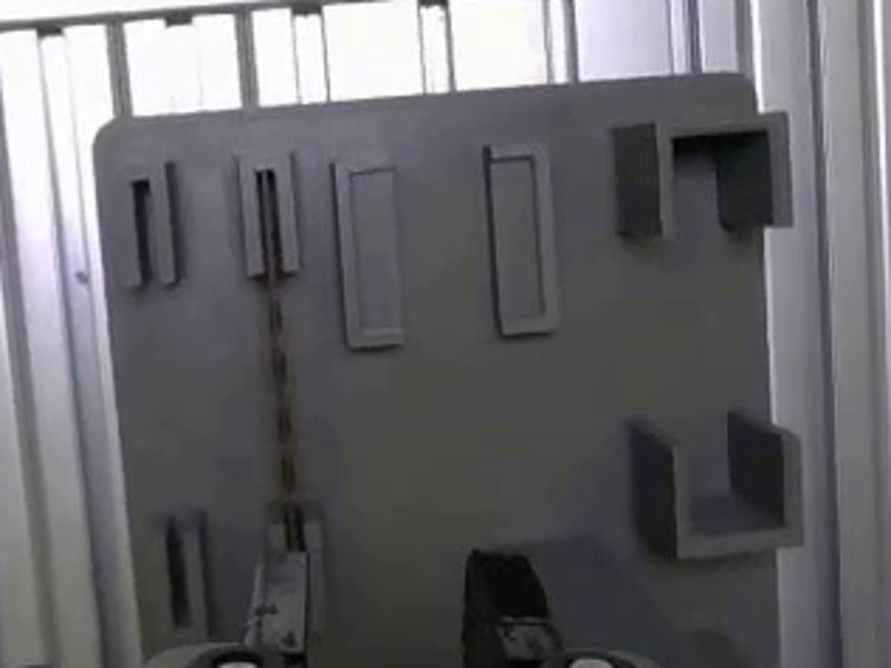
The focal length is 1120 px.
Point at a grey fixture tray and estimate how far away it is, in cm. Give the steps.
Pixel: (520, 269)
Edges: (126, 454), (764, 404)
Apparent size = sqrt((764 - 126)^2 + (454 - 404)^2) = 640 px
Actual size ≈ 20.3 cm
Depth = focal length * actual size / apparent size = 1120 * 20.3 / 640 = 35.5 cm
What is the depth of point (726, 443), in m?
0.355
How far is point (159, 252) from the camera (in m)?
0.321
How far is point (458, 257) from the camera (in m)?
0.344
